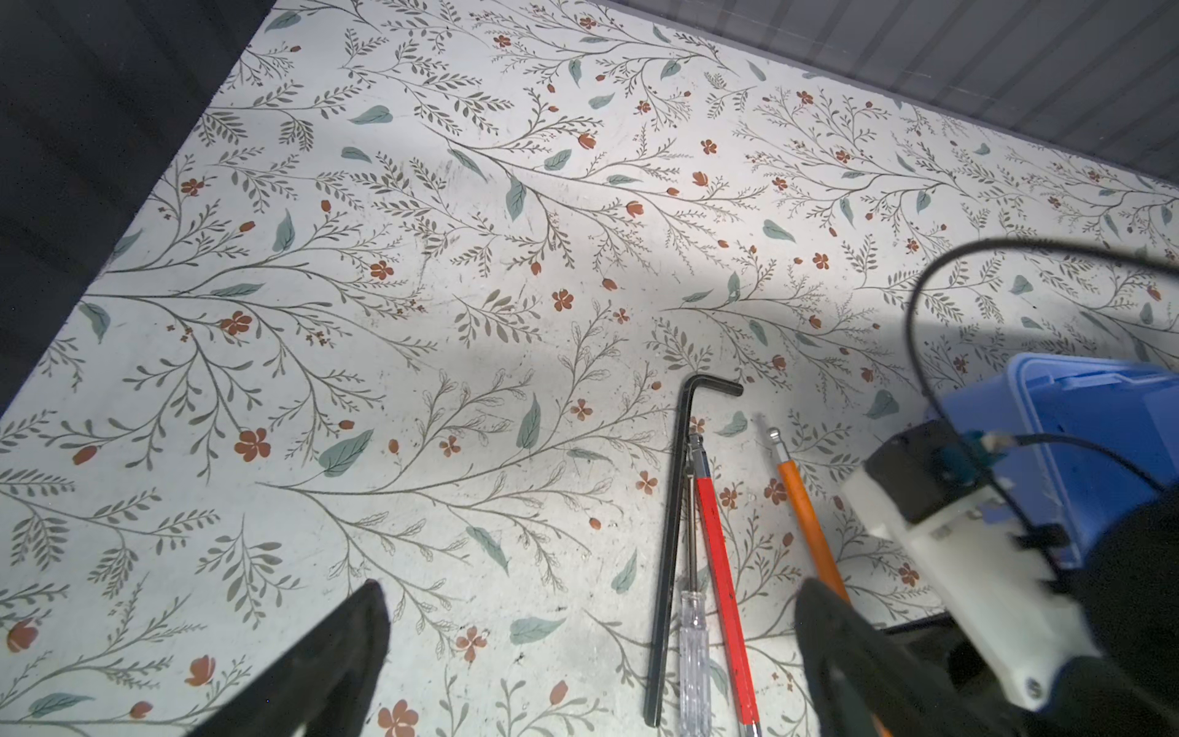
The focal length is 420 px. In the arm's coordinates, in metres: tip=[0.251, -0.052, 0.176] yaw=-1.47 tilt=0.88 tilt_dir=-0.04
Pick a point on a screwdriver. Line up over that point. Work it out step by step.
Screwdriver: at (694, 627)
Going straight down, the gripper lands at: (540, 576)
Gap right in the image ~ 0.092 m
Gap up in the image ~ -0.027 m
Image right, in the arm's axes = (cos(yaw), sin(yaw)) = (cos(-1.47), sin(-1.47)) = (0.101, -0.995)
Image up, in the arm's axes = (-sin(yaw), cos(yaw)) = (0.995, 0.101)
Move = gap right * image right + gap up * image up = 0.092 * (0.101, -0.995) + (-0.027) * (0.995, 0.101) = (-0.018, -0.094) m
Goal = tip + move = (0.251, -0.052) + (-0.018, -0.094) = (0.233, -0.146) m
Length of the move = sqrt((-0.018)**2 + (-0.094)**2) = 0.096 m
Lined up to begin with (within 0.02 m)? 0.096 >= 0.02, so no
